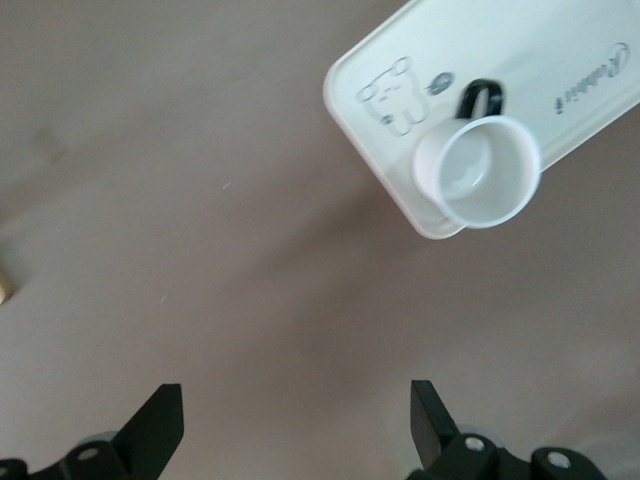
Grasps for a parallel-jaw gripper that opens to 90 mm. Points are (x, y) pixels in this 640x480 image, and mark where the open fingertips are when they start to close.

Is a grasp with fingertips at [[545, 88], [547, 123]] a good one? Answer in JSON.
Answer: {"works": false, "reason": "misses"}

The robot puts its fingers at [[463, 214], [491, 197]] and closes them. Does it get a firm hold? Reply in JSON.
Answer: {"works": false, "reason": "too_narrow"}

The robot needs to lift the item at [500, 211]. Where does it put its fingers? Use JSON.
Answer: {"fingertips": [[488, 164], [545, 173]]}

